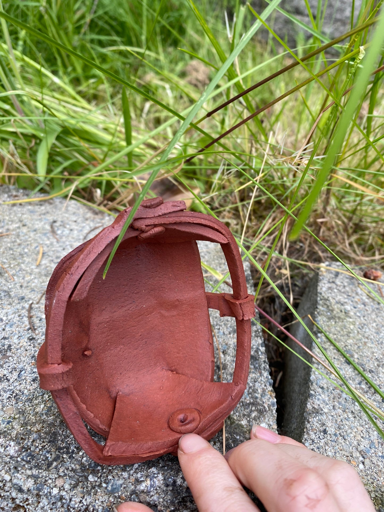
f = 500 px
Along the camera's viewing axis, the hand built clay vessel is 19.7 cm out.
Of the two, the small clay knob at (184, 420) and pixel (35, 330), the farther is pixel (35, 330).
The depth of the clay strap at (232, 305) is 18.8 cm.
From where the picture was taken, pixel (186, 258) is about 19.1 cm away.
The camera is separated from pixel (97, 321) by 18.7 cm.
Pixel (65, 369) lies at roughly 15.3 cm from the camera.
